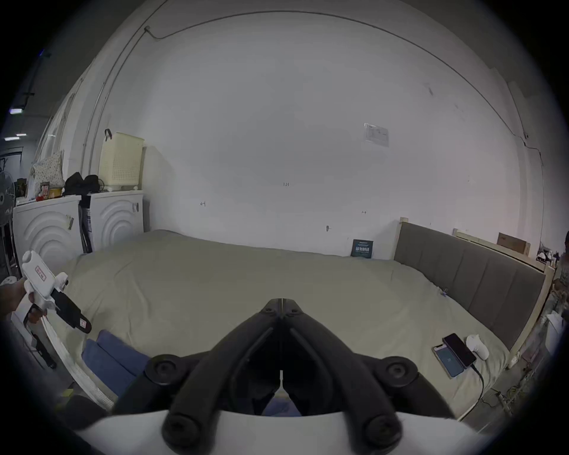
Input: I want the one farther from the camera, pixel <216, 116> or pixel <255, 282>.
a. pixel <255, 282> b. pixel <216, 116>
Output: b
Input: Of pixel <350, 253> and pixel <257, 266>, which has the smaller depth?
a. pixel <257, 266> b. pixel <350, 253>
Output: a
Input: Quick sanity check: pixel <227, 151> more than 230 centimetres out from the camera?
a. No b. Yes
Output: a
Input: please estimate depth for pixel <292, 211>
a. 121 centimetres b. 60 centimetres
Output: a
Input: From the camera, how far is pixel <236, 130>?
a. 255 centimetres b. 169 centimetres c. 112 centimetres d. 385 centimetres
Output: c
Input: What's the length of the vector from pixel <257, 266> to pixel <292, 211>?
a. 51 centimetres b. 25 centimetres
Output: a
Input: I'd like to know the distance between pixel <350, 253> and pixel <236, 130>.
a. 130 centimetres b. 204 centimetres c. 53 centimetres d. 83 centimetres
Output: a
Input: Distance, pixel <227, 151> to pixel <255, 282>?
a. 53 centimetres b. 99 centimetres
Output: b
